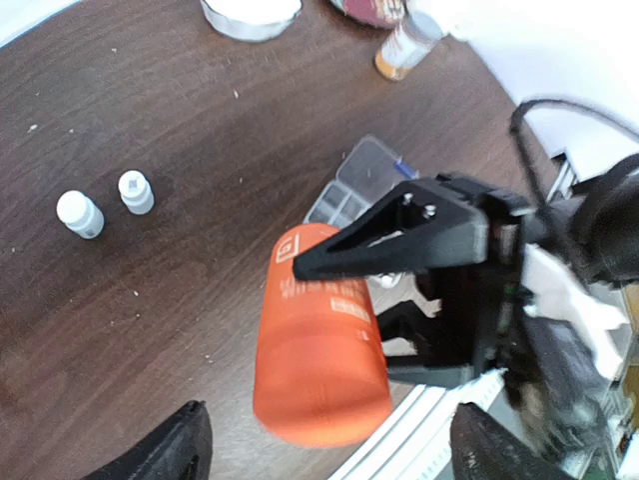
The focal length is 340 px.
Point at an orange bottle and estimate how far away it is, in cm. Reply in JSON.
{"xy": [320, 395], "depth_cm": 10.3}
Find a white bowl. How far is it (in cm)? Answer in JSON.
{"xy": [236, 29], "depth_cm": 35.2}
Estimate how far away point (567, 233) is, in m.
0.154
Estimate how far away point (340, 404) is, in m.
0.104
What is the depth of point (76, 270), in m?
0.269
